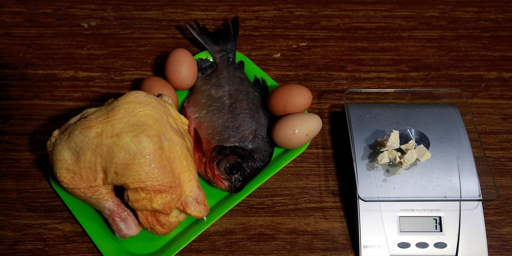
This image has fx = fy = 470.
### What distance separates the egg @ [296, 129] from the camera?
The camera is 505 mm from the egg @ [296, 129].

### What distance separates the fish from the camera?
The camera is 534 mm from the fish.

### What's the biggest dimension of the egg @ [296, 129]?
It's about 57 mm long.

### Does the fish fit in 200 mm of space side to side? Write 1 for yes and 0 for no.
1

